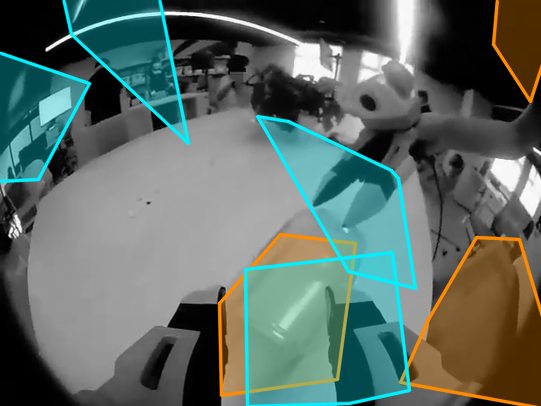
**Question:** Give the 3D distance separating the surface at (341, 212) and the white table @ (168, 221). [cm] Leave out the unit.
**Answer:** 35.6

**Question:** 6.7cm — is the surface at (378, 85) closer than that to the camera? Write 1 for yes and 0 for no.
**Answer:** 0

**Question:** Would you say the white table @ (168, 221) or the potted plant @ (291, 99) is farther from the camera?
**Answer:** potted plant

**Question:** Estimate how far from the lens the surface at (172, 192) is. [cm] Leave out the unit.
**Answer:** 36.7

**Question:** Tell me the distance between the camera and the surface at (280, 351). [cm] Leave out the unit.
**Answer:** 16.0

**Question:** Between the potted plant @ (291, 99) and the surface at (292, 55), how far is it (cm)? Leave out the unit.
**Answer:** 516.1

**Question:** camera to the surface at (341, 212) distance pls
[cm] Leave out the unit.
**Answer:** 37.2

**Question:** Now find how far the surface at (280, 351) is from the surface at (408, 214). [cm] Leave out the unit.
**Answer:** 44.6

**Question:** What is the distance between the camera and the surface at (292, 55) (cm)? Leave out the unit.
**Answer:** 388.7

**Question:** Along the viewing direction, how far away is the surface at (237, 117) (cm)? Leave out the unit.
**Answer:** 92.9

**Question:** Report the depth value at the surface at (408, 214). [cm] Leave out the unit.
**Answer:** 39.0

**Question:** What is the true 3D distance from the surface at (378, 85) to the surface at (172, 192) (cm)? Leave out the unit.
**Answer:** 42.8

